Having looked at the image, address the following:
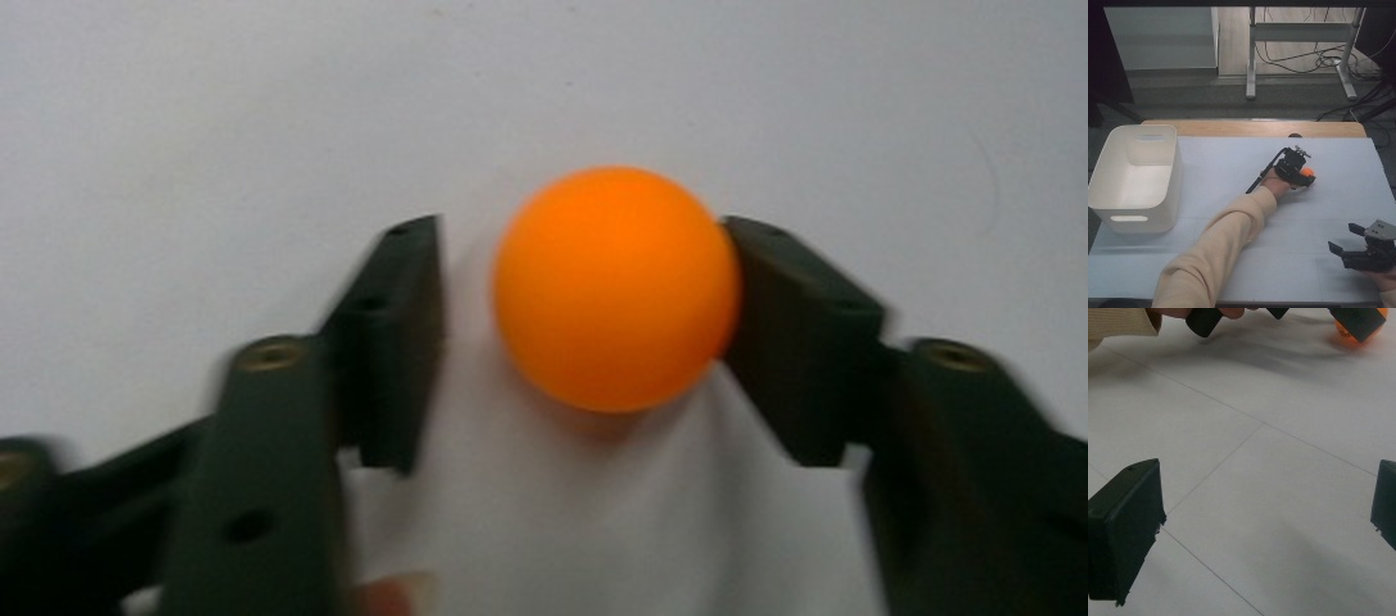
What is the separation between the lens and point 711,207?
12.8cm

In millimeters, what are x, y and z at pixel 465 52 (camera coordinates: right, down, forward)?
(-19, -63, 137)

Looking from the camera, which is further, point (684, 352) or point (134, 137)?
point (134, 137)

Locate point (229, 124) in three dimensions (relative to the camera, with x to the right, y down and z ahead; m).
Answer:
(-0.069, -0.040, 0.121)

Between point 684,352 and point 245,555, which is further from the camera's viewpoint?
point 684,352

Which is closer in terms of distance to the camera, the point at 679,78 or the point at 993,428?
the point at 993,428

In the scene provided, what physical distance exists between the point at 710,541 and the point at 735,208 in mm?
72

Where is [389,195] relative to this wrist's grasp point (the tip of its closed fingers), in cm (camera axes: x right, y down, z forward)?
(-3.8, -1.9, 1.1)

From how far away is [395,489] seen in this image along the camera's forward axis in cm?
9.5

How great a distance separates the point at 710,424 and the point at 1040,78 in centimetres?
15.4

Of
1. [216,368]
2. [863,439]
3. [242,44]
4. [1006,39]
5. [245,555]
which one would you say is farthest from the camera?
[1006,39]

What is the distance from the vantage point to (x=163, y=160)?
0.116 m

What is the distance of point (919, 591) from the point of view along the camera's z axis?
0.061 m

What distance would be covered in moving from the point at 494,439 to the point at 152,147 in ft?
0.311

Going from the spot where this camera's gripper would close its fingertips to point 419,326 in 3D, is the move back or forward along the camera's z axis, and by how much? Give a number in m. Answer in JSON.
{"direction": "back", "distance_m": 0.027}

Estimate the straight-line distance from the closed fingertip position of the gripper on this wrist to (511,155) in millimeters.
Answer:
37

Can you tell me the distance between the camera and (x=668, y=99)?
0.140 m

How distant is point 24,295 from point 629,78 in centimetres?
13.6

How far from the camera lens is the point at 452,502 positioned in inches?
3.77

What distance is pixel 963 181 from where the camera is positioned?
5.57 inches

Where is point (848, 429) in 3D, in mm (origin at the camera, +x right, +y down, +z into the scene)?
(43, 17, 78)

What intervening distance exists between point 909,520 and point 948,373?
19 mm

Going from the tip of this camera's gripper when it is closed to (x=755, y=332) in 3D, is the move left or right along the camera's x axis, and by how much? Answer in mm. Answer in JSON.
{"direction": "right", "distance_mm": 29}

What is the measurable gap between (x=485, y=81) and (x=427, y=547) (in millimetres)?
104

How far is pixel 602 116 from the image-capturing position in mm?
134

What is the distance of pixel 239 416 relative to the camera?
0.061 meters

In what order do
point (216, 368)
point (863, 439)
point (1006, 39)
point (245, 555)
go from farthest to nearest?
1. point (1006, 39)
2. point (216, 368)
3. point (863, 439)
4. point (245, 555)
